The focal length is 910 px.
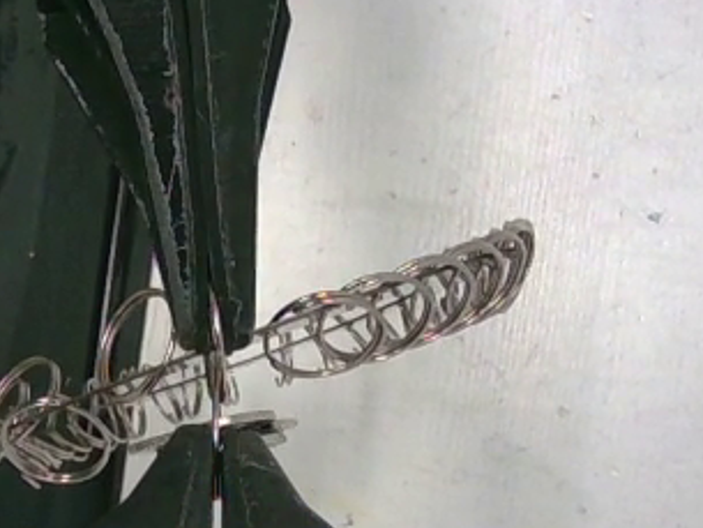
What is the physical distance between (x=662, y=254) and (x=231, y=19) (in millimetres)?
320

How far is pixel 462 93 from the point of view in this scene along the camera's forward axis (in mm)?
429

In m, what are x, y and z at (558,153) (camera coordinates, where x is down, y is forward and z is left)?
(-0.048, 0.424, -0.091)

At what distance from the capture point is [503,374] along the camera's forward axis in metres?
0.413

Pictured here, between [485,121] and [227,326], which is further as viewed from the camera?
[485,121]

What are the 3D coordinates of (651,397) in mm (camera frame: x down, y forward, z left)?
(59, 410, -129)

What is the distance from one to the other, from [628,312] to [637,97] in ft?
0.312

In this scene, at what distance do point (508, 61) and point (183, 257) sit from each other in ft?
1.025

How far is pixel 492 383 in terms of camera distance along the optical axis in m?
0.413

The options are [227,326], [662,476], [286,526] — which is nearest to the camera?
[286,526]

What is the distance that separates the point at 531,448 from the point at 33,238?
9.91 inches

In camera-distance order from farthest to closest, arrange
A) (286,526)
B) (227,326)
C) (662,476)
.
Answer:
(662,476) > (227,326) > (286,526)

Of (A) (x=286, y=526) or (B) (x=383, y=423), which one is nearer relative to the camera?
(A) (x=286, y=526)

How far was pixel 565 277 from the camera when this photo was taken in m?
0.417

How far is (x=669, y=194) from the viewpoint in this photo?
0.420 metres

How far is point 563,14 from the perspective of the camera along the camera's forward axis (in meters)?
0.431

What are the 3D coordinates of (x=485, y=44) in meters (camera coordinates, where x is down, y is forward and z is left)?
(-0.098, 0.431, -0.059)

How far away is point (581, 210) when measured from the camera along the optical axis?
1.380 ft

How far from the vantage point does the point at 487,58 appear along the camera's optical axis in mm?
430

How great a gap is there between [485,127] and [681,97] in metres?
0.085

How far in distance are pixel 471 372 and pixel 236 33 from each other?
0.969ft

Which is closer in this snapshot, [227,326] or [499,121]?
[227,326]

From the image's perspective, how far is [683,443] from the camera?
40.7cm
